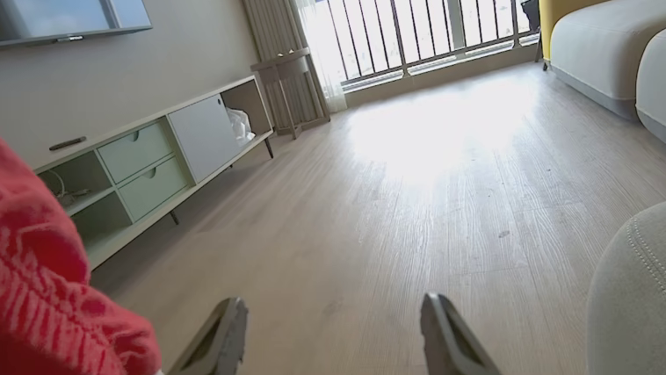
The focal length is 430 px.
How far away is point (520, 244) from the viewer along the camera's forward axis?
3.522ft

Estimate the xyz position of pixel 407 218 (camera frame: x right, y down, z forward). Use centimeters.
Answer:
(23.9, 10.3, 140.1)

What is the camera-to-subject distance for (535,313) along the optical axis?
0.83m

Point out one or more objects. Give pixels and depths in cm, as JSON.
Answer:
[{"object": "TV cabinet", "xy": [155, 160], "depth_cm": 176.2}]

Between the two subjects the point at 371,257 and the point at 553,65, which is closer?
the point at 371,257

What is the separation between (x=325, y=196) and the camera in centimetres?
183.4

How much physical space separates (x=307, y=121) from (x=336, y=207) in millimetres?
1901

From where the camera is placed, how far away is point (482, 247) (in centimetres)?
110.9

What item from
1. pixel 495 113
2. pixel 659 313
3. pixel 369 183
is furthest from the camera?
pixel 495 113

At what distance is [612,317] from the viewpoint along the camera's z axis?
0.42 m

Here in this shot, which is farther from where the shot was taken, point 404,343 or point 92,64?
point 92,64

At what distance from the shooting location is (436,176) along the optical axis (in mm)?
1668

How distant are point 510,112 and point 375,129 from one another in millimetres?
805

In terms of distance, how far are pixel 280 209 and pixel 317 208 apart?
0.19 metres

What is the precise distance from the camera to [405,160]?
196.3 cm

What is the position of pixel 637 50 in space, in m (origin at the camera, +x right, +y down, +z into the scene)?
(0.992, -0.444, 1.467)

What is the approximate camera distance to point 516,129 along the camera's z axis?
6.273 feet

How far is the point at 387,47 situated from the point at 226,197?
2.14 metres
